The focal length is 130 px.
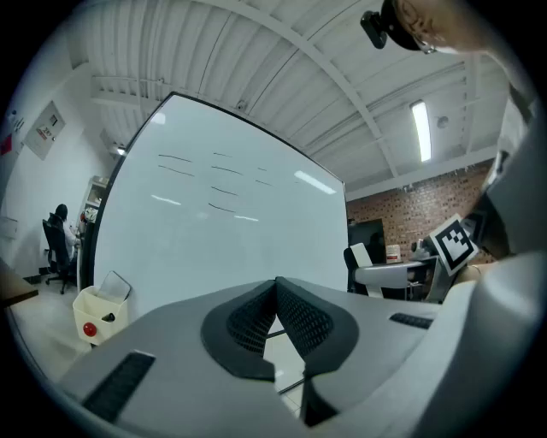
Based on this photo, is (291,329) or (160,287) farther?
(160,287)

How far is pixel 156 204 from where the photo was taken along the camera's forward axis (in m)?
0.249

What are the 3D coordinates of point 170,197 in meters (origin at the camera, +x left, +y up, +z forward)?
(0.258, 0.056, 0.271)

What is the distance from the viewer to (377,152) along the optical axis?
1581mm

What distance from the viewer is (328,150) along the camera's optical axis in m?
1.805

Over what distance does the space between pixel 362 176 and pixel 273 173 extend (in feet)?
8.470

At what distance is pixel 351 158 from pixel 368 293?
7.690 feet

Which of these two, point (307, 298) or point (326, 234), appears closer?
point (307, 298)

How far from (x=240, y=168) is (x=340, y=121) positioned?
1.694 meters

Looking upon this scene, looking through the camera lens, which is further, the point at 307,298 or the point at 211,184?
the point at 211,184

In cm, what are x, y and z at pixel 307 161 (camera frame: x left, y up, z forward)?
(-17.5, 30.4, 62.7)

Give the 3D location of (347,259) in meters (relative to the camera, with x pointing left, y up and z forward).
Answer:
(-0.118, -0.064, 0.185)

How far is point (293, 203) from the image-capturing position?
1.684 feet

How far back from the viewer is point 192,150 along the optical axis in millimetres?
317

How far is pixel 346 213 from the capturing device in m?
0.783

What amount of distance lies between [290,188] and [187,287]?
1.570ft

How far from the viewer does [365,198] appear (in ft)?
7.866

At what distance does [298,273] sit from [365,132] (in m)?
2.000

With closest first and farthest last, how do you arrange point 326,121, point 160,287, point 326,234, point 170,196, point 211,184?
point 160,287 < point 170,196 < point 211,184 < point 326,234 < point 326,121

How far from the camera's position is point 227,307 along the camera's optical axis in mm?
62

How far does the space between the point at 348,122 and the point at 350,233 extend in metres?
1.591

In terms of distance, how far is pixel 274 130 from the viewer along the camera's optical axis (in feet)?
5.067

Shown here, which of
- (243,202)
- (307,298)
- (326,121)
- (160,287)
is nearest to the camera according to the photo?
(307,298)
